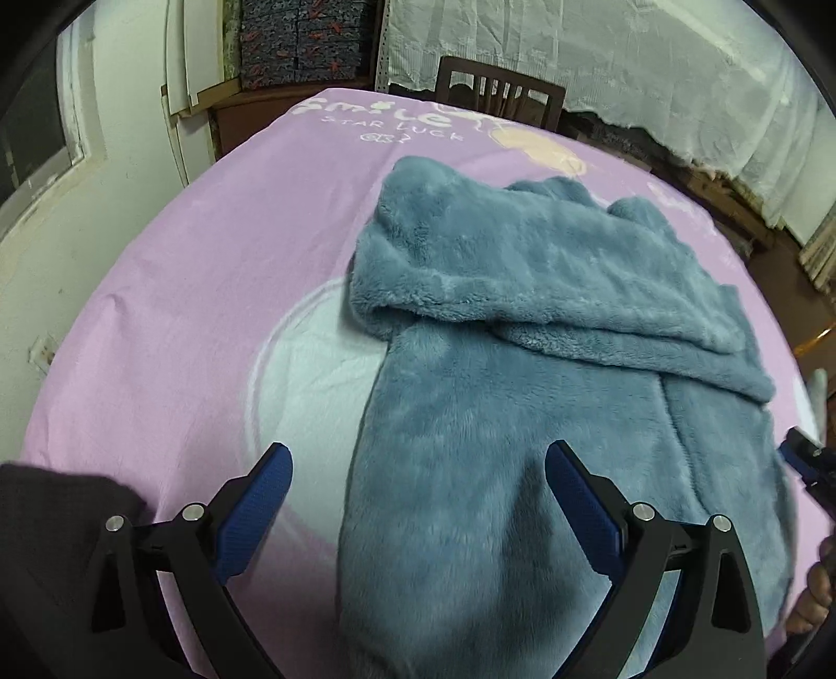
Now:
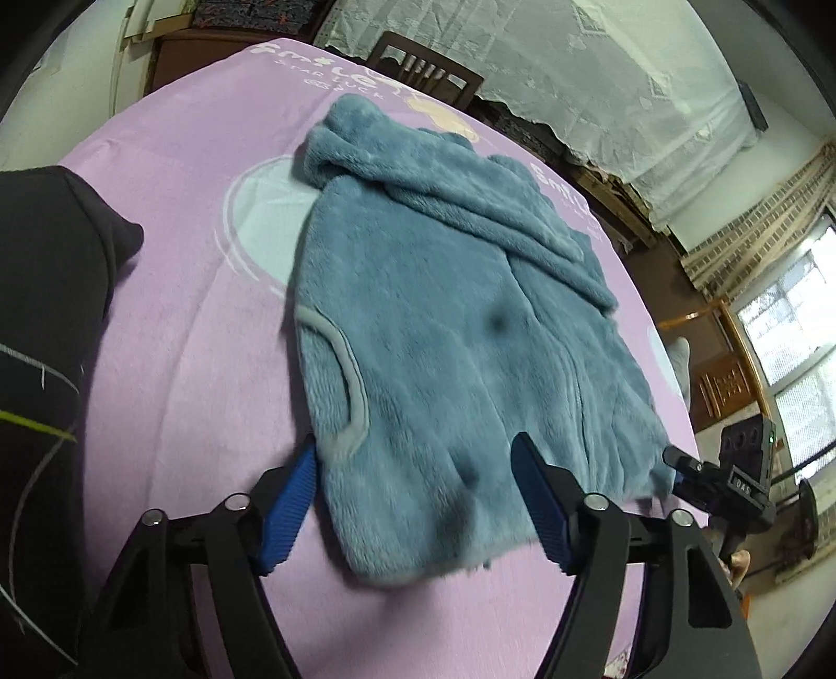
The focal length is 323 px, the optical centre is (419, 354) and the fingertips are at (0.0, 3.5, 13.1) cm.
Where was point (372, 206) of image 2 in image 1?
[464, 369]
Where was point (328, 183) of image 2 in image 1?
[393, 340]
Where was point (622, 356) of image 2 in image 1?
[775, 471]
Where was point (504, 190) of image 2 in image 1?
[648, 269]
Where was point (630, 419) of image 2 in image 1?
[769, 569]
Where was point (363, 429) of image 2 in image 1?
out of view
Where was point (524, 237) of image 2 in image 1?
[683, 348]
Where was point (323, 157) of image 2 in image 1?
[373, 303]
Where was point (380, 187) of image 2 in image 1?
[476, 325]
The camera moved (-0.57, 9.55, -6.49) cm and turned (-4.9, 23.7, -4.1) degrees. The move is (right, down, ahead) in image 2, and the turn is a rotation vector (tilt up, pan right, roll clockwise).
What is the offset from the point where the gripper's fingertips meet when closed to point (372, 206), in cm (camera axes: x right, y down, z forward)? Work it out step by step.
Same point in image 1: (464, 369)
Lens distortion: too large to triangulate
Estimated depth ≈ 19.4 cm
Right of the camera ≈ -3.1 cm
Down from the camera ≈ -9.8 cm
Offset = (right, down, depth) − fingertips = (-3.1, -9.8, 19.4) − (0.0, 3.5, 13.1) = (-3.1, -13.3, 6.3) cm
Is that point where the fingertips would close? no
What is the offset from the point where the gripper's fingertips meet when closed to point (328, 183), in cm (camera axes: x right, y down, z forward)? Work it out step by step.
Same point in image 1: (393, 340)
Lens distortion: too large to triangulate
Estimated depth ≈ 18.7 cm
Right of the camera ≈ -6.1 cm
Down from the camera ≈ -11.4 cm
Offset = (right, down, depth) − fingertips = (-6.1, -11.4, 18.7) − (0.0, 3.5, 13.1) = (-6.1, -14.9, 5.6) cm
Is that point where the fingertips would close? no
